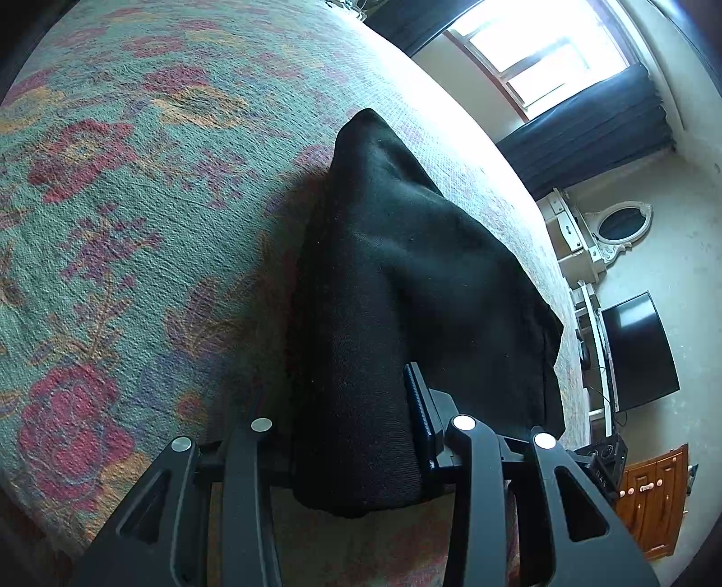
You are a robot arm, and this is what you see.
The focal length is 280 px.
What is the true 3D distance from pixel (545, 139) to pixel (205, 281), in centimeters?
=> Taking depth into account, pixel (545, 139) and pixel (205, 281) are 301.5 centimeters apart.
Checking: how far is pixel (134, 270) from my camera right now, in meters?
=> The camera is separated from pixel (134, 270) by 0.064 meters.
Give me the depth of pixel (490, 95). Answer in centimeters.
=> Looking through the camera, pixel (490, 95) is about 188.8 centimeters away.
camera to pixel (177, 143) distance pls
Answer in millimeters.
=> The estimated depth of pixel (177, 143) from the camera is 82 millimeters.
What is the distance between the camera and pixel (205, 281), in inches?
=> Seen from the camera, pixel (205, 281) lies at a depth of 3.2 inches.
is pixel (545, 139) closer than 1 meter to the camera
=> Nope
